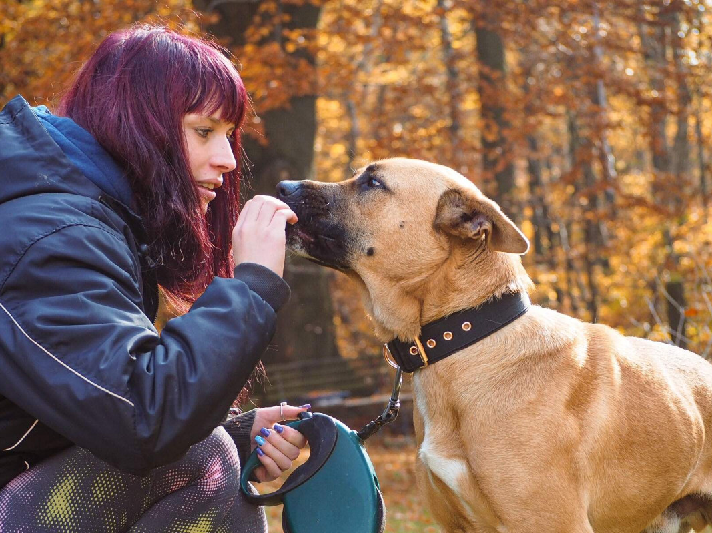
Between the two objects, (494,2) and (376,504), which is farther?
(494,2)

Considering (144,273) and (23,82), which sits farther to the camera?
(23,82)

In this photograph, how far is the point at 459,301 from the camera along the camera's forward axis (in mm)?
2956

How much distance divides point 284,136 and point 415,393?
6.81m

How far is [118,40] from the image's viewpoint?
2.64 metres

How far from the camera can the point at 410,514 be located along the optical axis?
6728mm

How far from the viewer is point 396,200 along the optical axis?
10.4 feet

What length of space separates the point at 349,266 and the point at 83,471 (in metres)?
1.32

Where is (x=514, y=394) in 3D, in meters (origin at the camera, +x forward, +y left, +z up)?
(2.80, -0.57, -0.46)

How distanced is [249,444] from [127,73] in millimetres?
1488

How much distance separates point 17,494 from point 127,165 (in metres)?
1.00

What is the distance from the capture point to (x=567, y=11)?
8.64 meters

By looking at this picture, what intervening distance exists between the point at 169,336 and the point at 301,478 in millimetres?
1013

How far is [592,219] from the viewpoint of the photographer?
10.2 meters

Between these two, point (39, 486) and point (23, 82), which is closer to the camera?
point (39, 486)

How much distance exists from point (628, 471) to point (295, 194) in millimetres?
1666

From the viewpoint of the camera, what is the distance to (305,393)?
32.5ft

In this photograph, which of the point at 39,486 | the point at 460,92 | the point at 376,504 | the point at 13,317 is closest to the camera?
the point at 13,317

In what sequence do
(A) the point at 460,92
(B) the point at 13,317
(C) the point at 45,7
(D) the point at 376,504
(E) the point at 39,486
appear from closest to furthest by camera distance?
1. (B) the point at 13,317
2. (E) the point at 39,486
3. (D) the point at 376,504
4. (C) the point at 45,7
5. (A) the point at 460,92

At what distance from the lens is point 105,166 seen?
2303mm

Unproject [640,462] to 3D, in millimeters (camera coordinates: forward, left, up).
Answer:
(3000, -1087, -749)

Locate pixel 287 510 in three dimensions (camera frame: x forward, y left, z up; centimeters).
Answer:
(291, 25, -91)

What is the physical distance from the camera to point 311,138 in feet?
31.9
